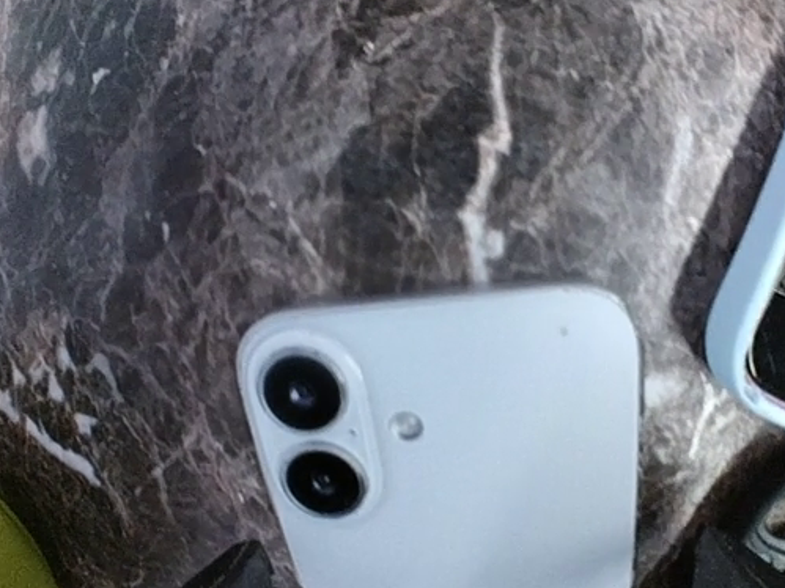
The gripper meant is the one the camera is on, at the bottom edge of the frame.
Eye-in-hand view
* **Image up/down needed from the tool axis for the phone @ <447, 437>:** Up.
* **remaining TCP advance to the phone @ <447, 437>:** 0.009 meters.
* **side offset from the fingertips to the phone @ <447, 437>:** Left by 0.007 meters.
